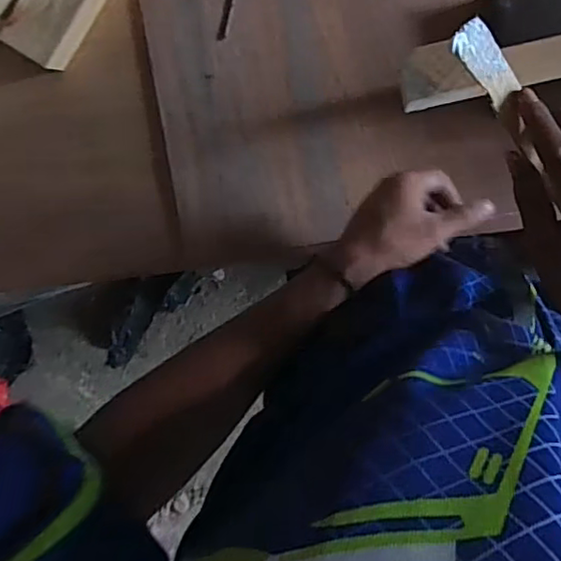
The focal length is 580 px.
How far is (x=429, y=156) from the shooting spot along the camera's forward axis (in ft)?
2.00

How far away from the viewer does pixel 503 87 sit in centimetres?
31.5

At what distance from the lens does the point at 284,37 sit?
59.5 cm

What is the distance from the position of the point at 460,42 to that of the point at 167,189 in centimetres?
42.9

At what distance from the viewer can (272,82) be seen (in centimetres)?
61.1

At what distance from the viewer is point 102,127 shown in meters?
0.68

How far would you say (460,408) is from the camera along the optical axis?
28.7cm

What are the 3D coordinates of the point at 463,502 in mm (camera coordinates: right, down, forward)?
(74, 85, 240)

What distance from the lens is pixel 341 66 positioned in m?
0.59

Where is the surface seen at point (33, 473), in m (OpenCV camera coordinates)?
(-0.120, 0.092, 0.356)

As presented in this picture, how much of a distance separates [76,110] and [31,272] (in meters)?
0.23

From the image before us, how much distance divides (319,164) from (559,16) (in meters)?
0.29

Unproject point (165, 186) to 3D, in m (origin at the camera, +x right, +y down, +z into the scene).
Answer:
(-0.119, -0.110, 0.667)

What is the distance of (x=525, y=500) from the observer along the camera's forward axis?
23.9cm

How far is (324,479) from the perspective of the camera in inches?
10.84
